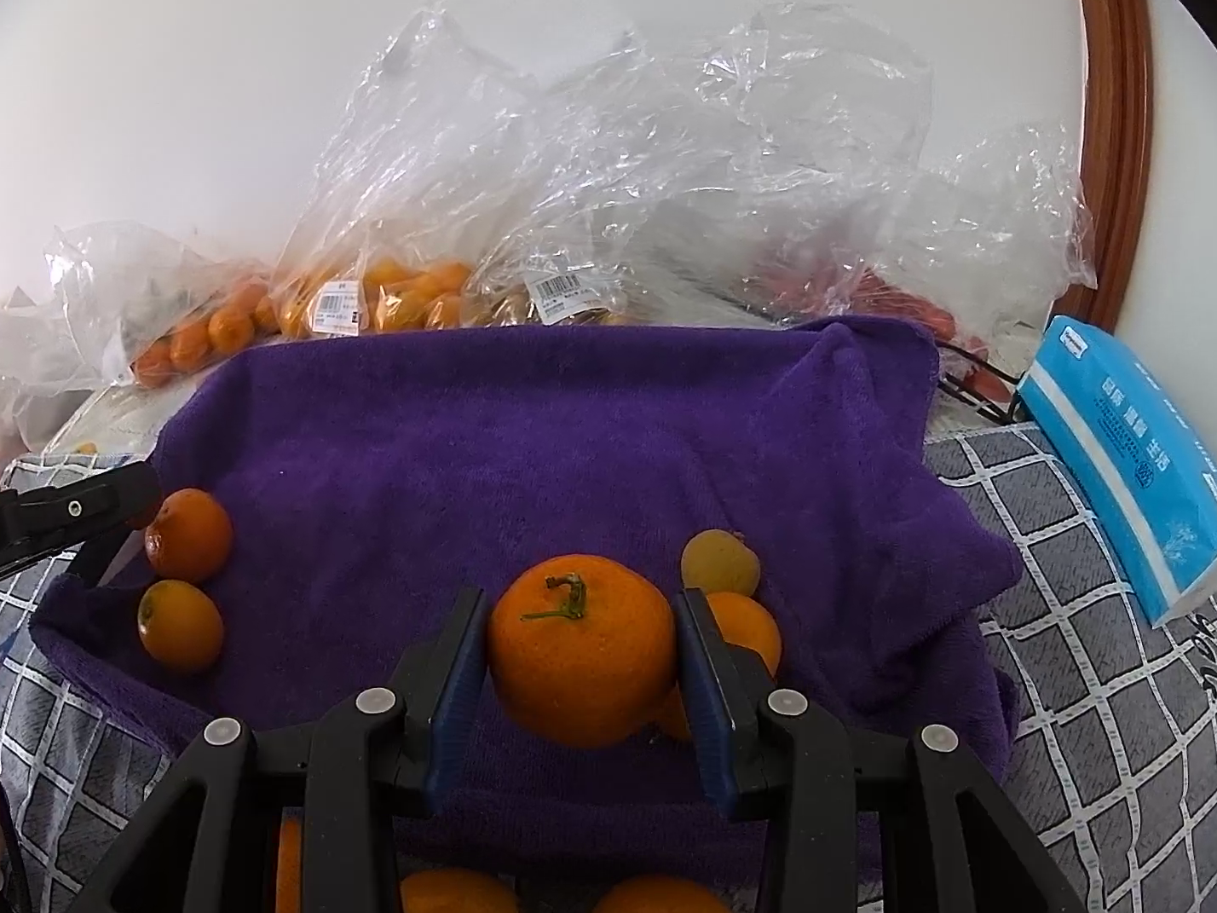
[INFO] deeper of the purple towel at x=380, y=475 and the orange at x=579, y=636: purple towel
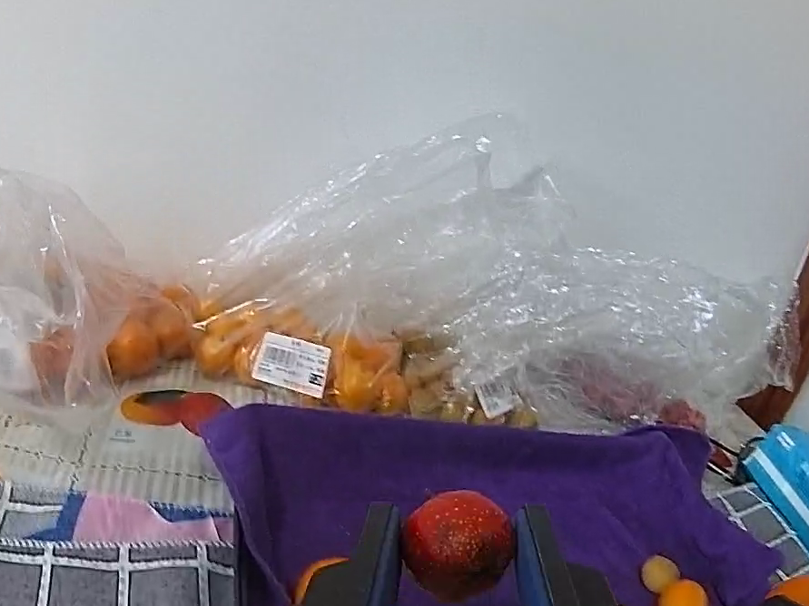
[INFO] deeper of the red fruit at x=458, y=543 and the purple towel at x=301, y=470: purple towel
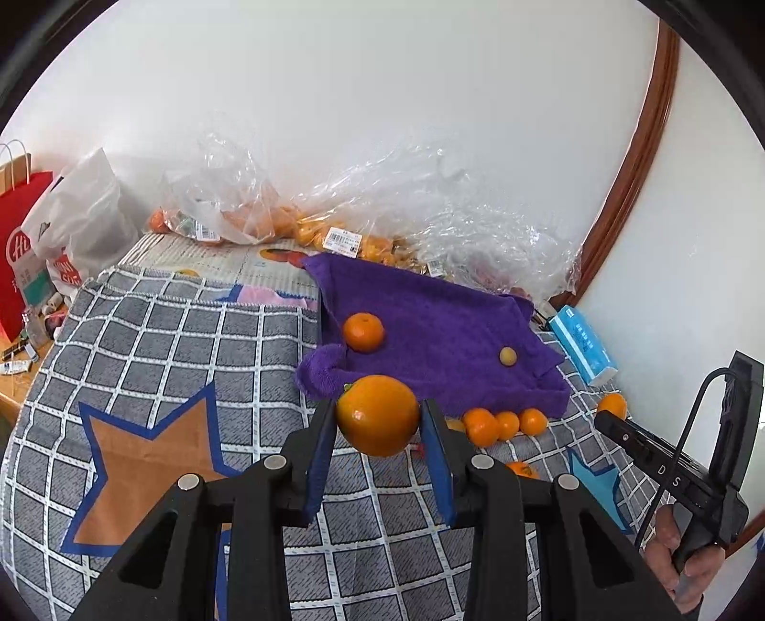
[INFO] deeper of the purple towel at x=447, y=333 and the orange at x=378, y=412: purple towel
